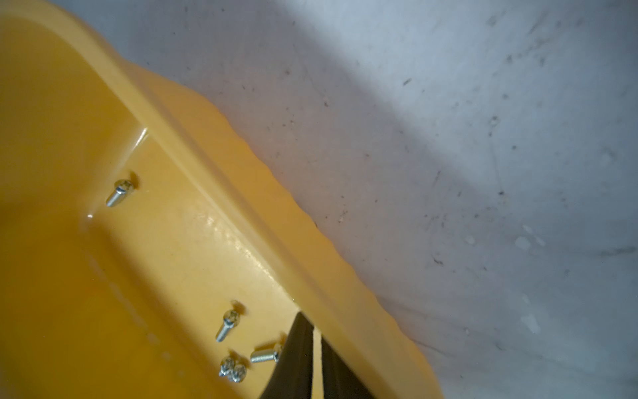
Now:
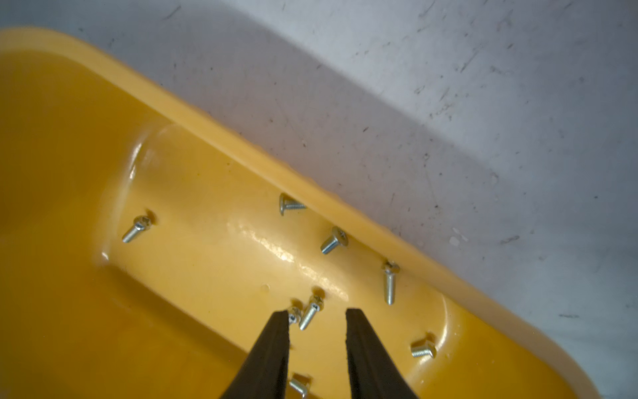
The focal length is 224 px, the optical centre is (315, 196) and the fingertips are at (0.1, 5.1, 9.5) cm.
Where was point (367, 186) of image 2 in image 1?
[403, 158]
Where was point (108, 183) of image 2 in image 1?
[108, 151]
